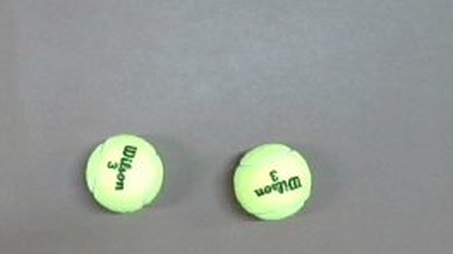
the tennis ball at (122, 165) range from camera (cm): 56.8
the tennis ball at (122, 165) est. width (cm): 6.6
